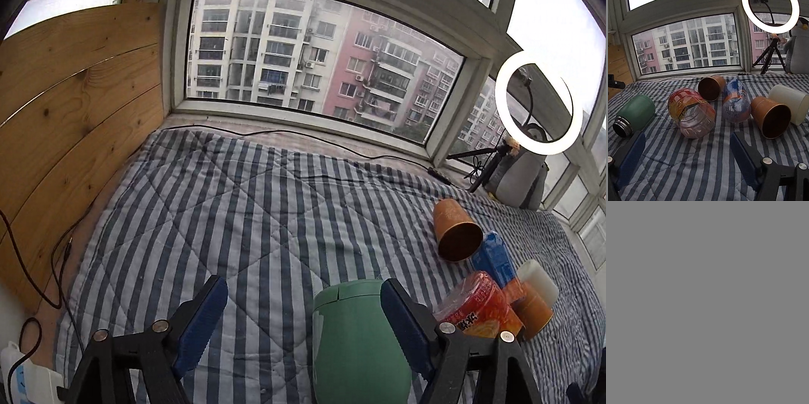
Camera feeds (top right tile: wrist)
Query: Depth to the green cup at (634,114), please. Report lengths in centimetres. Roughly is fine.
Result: From where the picture was taken, the green cup at (634,114) is about 29 centimetres away.
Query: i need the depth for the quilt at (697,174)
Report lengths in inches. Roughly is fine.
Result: From where the picture was taken, the quilt at (697,174) is about 8 inches away.
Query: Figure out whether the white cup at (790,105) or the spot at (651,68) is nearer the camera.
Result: Depth-wise, of the spot at (651,68) and the white cup at (790,105), the nearer is the white cup at (790,105).
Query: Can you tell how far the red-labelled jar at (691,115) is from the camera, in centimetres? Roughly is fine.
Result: In this image, the depth of the red-labelled jar at (691,115) is roughly 24 centimetres.
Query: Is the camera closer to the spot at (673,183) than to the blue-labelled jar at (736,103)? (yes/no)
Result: yes
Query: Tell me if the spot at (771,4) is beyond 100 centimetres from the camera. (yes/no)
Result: no
